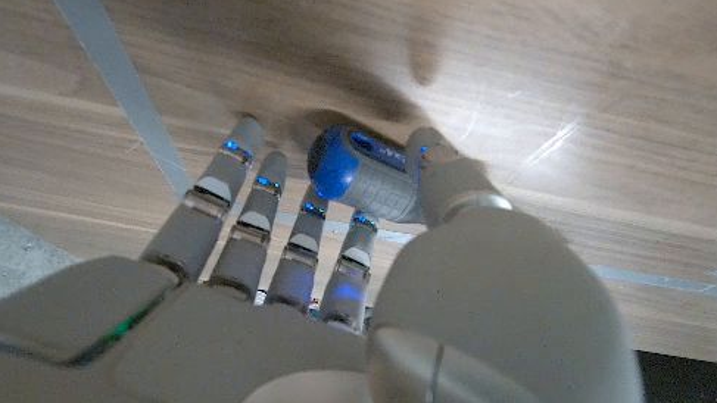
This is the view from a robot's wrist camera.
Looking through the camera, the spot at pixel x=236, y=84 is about 15.0 centimetres away.
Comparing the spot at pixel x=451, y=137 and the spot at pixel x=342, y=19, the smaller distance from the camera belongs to the spot at pixel x=342, y=19.
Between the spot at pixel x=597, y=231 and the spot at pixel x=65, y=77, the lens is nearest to the spot at pixel x=65, y=77.
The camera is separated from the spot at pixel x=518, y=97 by 14.3 centimetres.
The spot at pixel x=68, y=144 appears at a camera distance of 20.4 centimetres.
